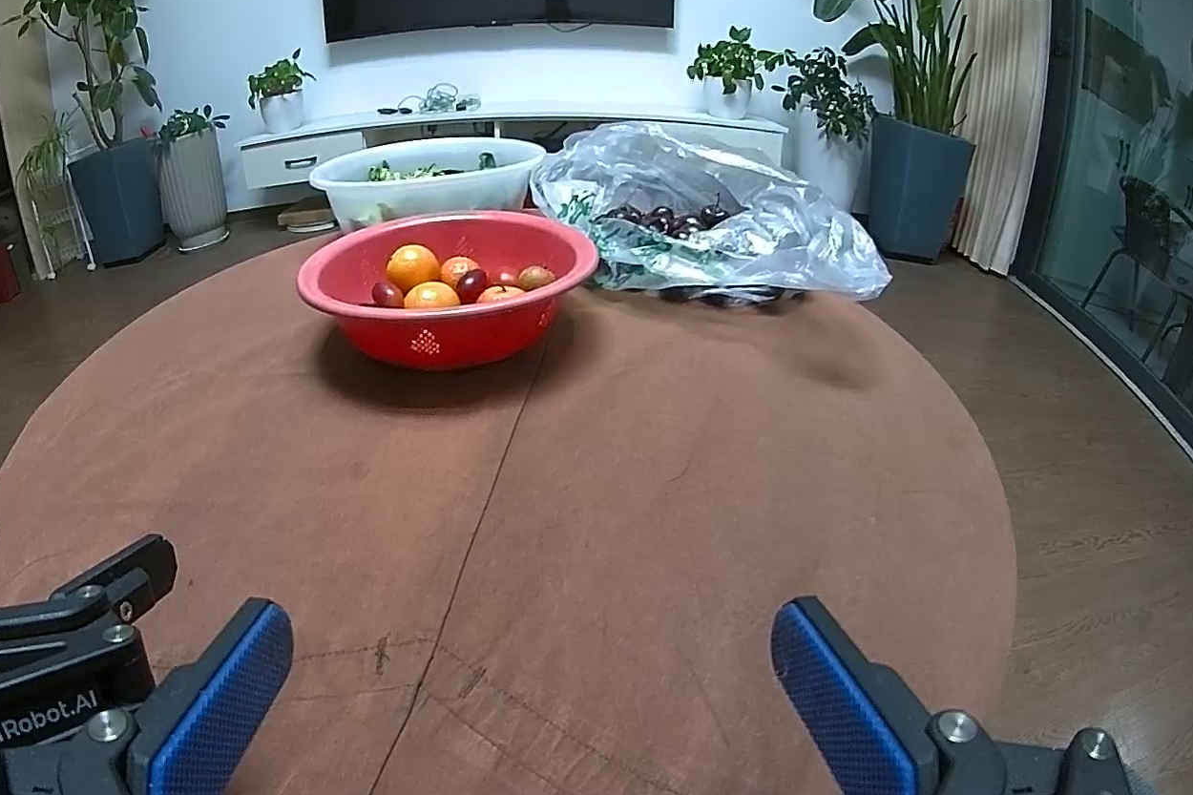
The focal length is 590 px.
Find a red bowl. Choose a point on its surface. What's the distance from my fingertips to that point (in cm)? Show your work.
Where the fingertips would meet: at (534, 596), depth ≈ 12.9 cm
Red bowl: at (339, 279), depth ≈ 38.4 cm
Ahead = object depth - fingertip depth = 38.4 - 12.9 = 25.5 cm
Right of the fingertips ≈ -13.4 cm
Down from the fingertips ≈ -14.6 cm
Distance = √(ahead² + right² + down²) = √(25.5² + (-13.4)² + (-14.6)²) = 32.3 cm
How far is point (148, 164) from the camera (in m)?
1.880
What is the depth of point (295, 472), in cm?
28.2
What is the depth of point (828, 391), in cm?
33.4
